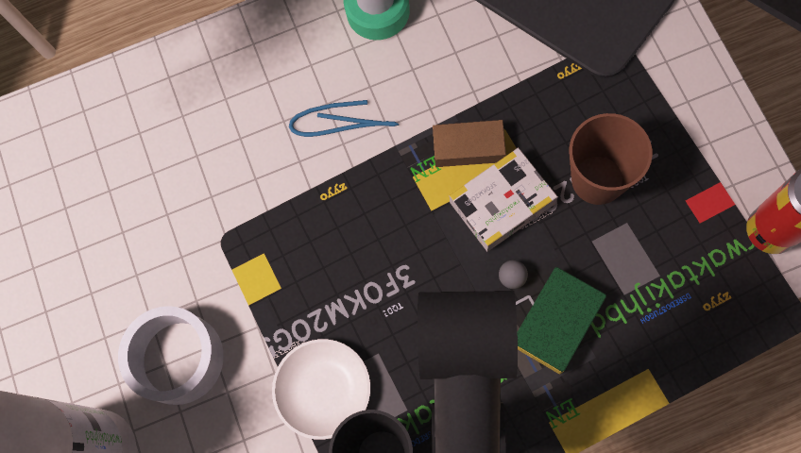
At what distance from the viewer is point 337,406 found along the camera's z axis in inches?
35.96

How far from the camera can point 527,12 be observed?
1011 mm

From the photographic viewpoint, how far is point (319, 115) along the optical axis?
100.2 cm

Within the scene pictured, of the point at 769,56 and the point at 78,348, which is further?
the point at 769,56

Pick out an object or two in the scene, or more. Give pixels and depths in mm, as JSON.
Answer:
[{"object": "cup", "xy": [607, 157], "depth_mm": 961}]

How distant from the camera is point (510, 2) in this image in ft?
3.332

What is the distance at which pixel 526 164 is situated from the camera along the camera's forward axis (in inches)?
37.18

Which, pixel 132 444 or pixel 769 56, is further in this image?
pixel 769 56

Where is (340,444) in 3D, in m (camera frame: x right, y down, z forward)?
(-0.055, 0.201, 0.824)

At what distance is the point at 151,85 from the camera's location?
103.2 centimetres

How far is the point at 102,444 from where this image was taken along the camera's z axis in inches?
32.92

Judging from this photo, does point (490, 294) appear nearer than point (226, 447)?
Yes

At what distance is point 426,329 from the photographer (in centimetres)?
55.9

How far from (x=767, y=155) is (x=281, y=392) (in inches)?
22.49

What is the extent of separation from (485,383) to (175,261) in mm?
501

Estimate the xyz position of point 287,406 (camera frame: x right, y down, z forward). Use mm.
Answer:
(-115, 183, 911)

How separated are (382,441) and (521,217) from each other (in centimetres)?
26.9

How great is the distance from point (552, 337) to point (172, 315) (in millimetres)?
383
